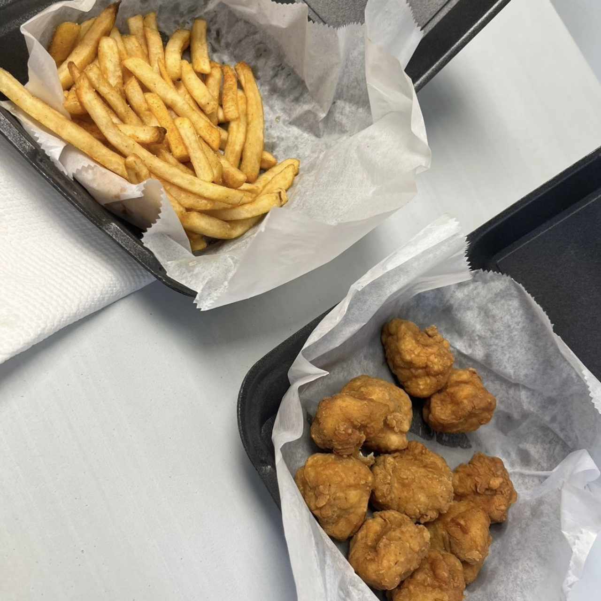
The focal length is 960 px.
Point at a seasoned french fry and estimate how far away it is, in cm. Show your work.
Position in the image: (148, 156)
Endpoints: (75, 88), (240, 203)
Size in the image = √((240 − 75)² + (203 − 88)²) = 201 px
Physical size ≈ 9.6 cm
Depth = focal length × physical size / size in the image = 960 × 9.6 / 201 = 45.9 cm
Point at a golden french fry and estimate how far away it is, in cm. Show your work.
Position in the image: (251, 124)
Endpoints: (245, 62), (253, 180)
Size in the image = √((253 − 245)² + (180 − 62)²) = 118 px
Physical size ≈ 6.2 cm
Depth = focal length × physical size / size in the image = 960 × 6.2 / 118 = 50.4 cm
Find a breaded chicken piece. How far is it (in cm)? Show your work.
Position in the image: (336, 492)
Endpoints: (319, 453), (353, 534)
Size in the image = √((353 − 319)² + (534 − 453)²) = 88 px
Physical size ≈ 4.0 cm
Depth = focal length × physical size / size in the image = 960 × 4.0 / 88 = 43.6 cm
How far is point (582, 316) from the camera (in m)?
0.523
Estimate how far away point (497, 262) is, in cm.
52.8
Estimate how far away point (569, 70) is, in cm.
62.1
